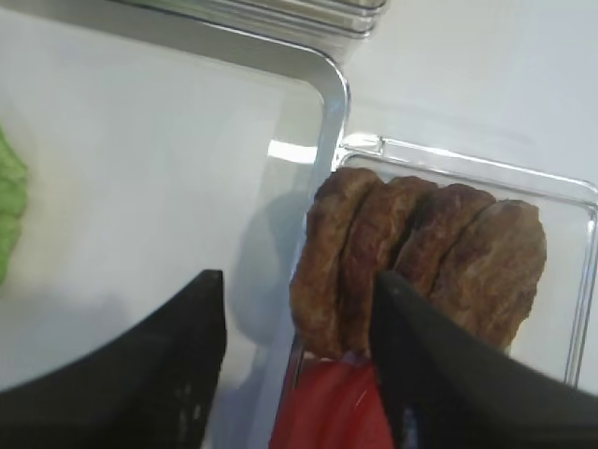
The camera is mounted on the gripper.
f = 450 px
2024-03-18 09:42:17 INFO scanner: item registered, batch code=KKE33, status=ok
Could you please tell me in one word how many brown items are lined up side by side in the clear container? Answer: Four
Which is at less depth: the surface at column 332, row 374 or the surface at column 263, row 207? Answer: surface at column 332, row 374
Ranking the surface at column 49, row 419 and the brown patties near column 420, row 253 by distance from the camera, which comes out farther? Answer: brown patties near column 420, row 253
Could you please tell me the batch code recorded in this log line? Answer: KKE33
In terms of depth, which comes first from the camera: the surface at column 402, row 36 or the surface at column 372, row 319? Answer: surface at column 372, row 319
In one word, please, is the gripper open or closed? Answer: Open
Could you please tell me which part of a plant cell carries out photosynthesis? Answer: The chloroplast
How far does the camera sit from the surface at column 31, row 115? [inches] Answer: 10.0
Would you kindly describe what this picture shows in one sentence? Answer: A dark two-fingered gripper is held above trays on a pale surface, with brown patties and something red in a clear container and a bit of green at the left edge.
